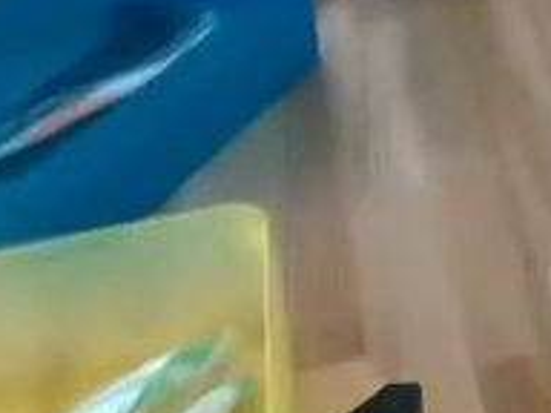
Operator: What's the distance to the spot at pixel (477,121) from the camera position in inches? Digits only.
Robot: 20.9
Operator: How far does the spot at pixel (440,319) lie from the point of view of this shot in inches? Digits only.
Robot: 16.3
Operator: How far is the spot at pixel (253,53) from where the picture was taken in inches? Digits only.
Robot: 22.4
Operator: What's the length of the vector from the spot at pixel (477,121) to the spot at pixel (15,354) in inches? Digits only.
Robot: 10.6
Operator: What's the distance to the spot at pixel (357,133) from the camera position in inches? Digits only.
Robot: 21.6
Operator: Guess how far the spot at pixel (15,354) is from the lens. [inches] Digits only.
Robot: 17.8
